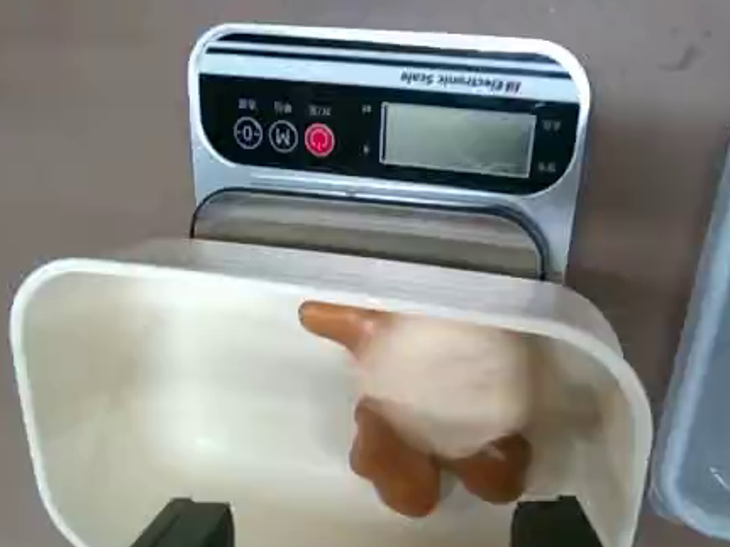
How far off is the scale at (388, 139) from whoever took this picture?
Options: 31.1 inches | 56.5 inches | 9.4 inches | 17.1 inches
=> 9.4 inches
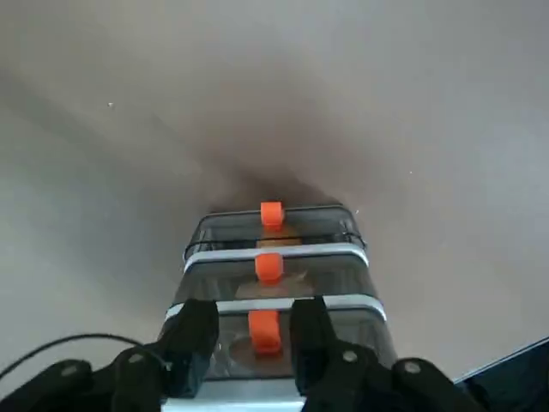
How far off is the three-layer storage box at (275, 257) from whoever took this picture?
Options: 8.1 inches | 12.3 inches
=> 8.1 inches
